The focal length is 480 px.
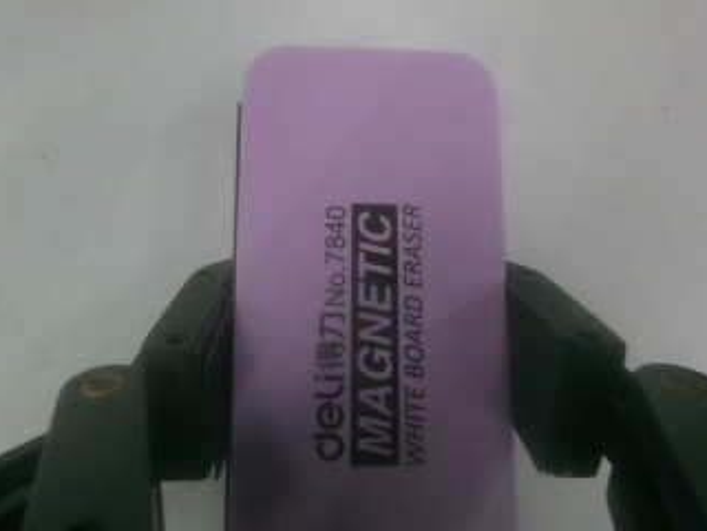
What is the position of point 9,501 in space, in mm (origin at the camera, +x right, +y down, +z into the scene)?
(-43, 30, 57)

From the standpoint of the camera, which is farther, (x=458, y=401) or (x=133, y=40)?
(x=133, y=40)

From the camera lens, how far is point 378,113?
8.1 cm

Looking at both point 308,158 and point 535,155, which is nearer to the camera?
point 308,158

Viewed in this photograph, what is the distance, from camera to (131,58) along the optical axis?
114 mm

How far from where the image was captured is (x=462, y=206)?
0.265 ft

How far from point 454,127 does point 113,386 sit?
69 mm

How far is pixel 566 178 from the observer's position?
0.12 meters

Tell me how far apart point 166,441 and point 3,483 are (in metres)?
0.02

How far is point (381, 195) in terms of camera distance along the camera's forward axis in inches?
3.10

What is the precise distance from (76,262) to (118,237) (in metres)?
0.01

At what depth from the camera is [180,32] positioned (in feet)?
0.38

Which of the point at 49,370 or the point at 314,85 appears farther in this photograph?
the point at 49,370

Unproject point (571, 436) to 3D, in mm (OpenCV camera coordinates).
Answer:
(32, 25, 72)

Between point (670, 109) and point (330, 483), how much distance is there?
0.422 feet

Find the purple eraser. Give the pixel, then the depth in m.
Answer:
[367,266], 0.077 m

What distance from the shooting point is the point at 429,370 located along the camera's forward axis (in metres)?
0.07

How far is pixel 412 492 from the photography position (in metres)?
0.07
